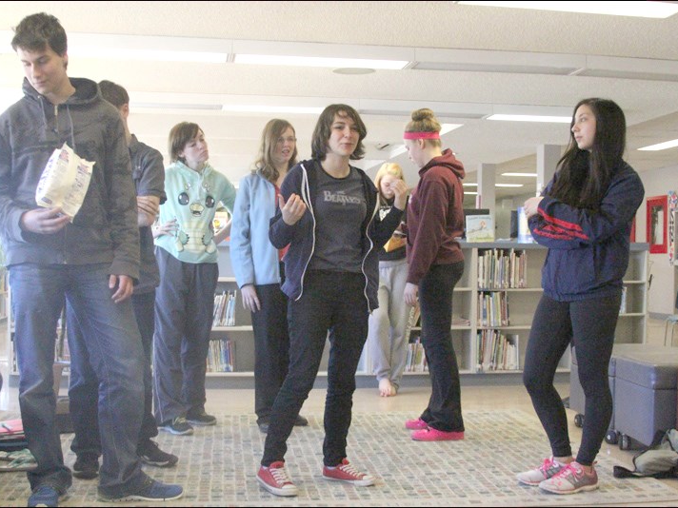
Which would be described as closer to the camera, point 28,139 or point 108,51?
point 28,139

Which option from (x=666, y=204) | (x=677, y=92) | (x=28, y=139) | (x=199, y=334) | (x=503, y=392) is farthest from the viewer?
(x=666, y=204)

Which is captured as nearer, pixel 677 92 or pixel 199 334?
pixel 199 334

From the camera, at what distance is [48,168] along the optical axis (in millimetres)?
2071

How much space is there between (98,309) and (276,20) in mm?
3163

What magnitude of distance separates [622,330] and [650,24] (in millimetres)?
2224

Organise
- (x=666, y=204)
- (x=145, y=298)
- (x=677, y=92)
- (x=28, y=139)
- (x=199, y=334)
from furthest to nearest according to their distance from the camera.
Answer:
(x=666, y=204), (x=677, y=92), (x=199, y=334), (x=145, y=298), (x=28, y=139)

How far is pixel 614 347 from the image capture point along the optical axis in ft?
11.7

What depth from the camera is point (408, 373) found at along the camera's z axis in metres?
5.03

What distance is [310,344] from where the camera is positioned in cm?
247

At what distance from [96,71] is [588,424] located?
546cm

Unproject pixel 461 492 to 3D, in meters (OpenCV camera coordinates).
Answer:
(0.41, 0.80, 2.50)

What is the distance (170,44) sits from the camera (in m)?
5.39

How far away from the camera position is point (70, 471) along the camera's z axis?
245 cm

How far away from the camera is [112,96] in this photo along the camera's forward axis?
2.78 meters

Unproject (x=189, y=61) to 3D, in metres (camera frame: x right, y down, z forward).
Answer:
(-1.21, -1.56, 6.00)

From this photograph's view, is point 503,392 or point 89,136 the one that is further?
point 503,392

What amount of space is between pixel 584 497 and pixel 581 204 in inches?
38.7

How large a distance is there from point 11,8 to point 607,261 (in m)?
3.91

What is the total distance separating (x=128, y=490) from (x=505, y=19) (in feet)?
12.7

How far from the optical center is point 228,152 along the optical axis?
38.3ft

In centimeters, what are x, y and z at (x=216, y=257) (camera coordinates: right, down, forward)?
(-59, 2, 357)

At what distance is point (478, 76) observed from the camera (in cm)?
647
